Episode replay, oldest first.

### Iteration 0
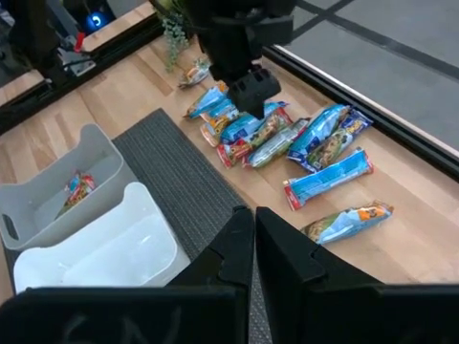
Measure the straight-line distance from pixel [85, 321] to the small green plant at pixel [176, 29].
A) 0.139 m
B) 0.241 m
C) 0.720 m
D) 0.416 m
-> C
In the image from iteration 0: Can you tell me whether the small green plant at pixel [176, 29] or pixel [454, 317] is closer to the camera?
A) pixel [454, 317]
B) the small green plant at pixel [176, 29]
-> A

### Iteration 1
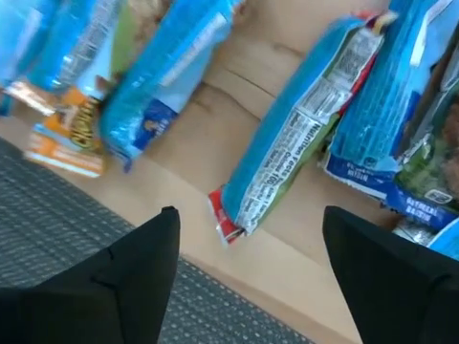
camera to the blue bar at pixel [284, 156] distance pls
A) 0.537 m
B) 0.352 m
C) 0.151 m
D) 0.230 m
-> C
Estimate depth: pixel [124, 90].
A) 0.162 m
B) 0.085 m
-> A
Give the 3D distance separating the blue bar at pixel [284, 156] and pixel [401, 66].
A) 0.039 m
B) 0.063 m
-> B
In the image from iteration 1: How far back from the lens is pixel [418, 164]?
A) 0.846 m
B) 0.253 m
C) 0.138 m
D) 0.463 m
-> C

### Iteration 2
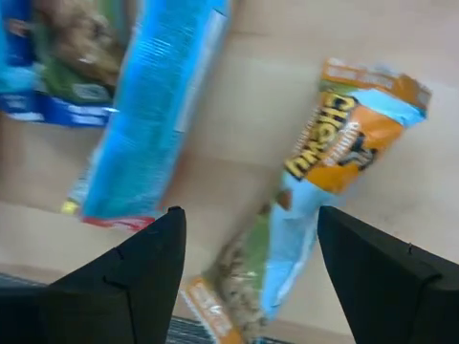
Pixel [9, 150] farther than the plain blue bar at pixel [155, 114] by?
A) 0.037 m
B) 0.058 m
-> A
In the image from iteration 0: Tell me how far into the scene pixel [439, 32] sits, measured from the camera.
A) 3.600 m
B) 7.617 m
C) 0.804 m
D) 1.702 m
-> D
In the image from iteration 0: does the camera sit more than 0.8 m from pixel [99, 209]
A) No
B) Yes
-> A

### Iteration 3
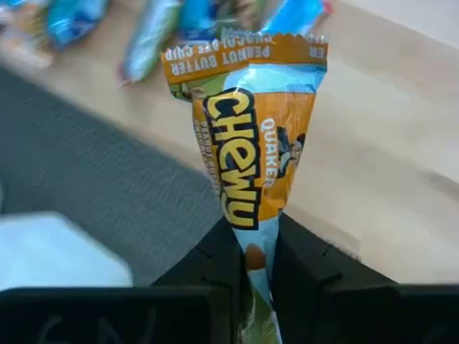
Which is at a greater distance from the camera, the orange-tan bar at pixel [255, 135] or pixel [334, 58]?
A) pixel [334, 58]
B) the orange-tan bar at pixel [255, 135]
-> A
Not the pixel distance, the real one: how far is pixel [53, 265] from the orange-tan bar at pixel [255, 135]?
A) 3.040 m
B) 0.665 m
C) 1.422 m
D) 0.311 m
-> D

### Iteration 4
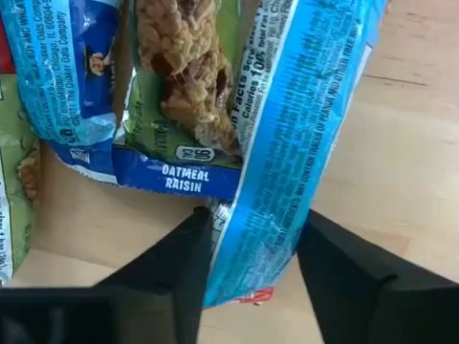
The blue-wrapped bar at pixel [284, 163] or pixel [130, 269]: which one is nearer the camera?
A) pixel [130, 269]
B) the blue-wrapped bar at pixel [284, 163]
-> A
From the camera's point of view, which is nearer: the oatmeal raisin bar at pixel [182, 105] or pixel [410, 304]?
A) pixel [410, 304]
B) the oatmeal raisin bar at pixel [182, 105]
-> A
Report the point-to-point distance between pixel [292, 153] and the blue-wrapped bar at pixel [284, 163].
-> 0.004 m
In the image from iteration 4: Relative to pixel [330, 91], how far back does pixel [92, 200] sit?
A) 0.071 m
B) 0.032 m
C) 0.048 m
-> C

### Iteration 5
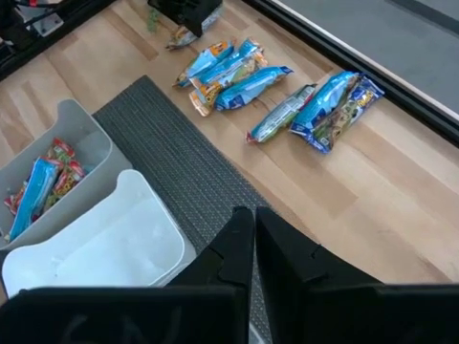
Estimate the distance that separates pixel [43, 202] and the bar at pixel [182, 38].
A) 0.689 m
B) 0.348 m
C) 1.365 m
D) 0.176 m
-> B
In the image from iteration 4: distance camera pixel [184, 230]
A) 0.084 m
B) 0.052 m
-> A
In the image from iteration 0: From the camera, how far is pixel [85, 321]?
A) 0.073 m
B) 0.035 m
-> B
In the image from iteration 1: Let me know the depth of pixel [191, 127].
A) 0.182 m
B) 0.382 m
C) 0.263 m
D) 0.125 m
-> A
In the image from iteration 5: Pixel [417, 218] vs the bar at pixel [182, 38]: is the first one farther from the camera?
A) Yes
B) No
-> B
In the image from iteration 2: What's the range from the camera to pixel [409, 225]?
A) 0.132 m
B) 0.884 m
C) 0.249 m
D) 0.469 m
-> A
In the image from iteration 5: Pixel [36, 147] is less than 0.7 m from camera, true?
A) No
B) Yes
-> B
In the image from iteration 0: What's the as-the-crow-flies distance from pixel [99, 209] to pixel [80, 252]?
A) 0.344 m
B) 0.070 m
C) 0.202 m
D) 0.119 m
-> B
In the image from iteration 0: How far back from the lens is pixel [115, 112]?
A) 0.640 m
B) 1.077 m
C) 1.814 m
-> A
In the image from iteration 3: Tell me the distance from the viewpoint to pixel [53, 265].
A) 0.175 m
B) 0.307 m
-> B
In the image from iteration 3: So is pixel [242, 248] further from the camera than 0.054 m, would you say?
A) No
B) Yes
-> B
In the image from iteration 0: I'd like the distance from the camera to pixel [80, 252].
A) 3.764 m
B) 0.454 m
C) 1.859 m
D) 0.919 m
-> B
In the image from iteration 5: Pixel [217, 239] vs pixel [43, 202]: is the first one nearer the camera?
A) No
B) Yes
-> B
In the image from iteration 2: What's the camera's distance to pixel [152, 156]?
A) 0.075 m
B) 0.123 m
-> B
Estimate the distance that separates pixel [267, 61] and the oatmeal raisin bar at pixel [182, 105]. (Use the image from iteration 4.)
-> 0.025 m
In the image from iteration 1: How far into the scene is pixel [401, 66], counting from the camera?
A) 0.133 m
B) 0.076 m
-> A
